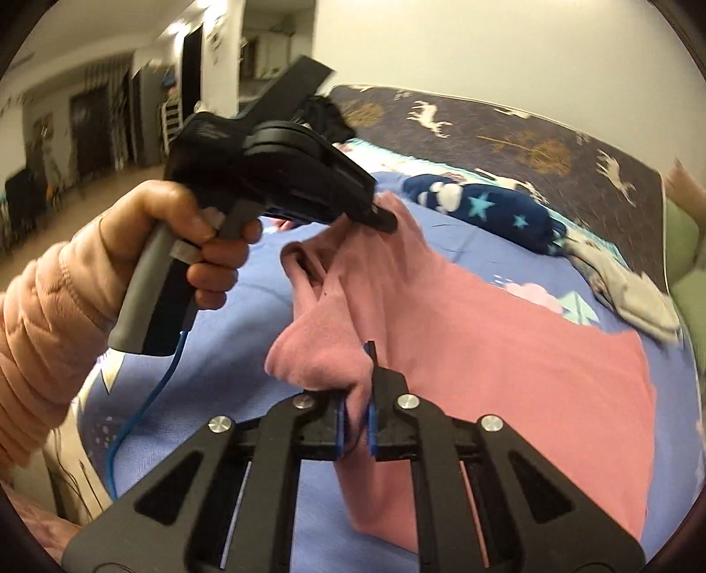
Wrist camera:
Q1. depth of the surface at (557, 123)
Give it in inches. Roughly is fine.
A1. About 33 in from the camera.

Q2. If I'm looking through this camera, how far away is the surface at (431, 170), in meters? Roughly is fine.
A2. It's 0.89 m away.

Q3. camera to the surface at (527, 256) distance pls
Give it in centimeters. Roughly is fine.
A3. About 38 cm from the camera.

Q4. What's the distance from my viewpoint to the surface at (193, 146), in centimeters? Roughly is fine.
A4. It's 9 cm away.

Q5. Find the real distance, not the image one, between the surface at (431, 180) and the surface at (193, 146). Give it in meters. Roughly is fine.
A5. roughly 0.56 m

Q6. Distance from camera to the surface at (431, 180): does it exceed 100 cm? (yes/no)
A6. No.

